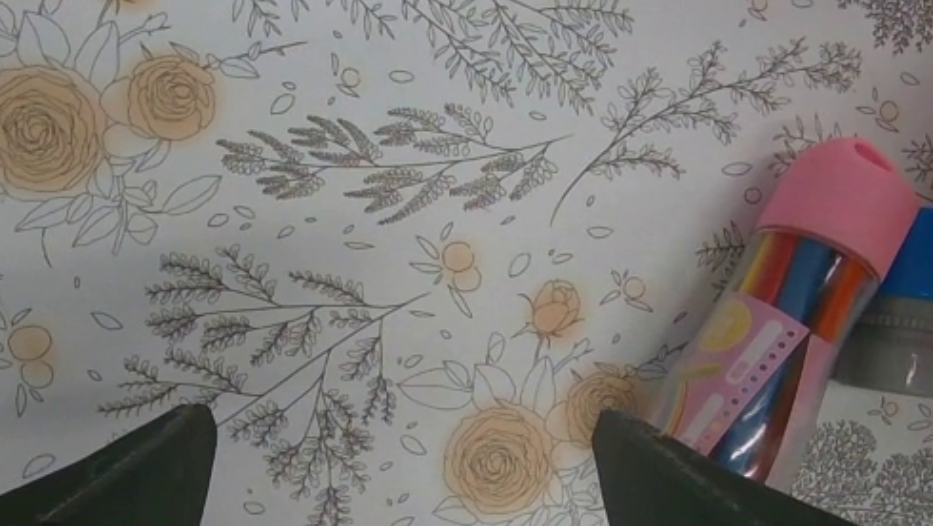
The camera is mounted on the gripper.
Were the small grey bottle at 905,319 moved across to the gripper's other side, would it appear right of the gripper in the image?
A: yes
B: no
B
If the image is split into two equal columns numbered 0 and 1 from the right, which holds the small grey bottle at 905,319, column 0 or column 1?
A: column 1
B: column 0
B
To set a sponge in the opposite half of the image from the pink tube at 777,347, should the robot put it in the right or left half?
A: left
B: right
A
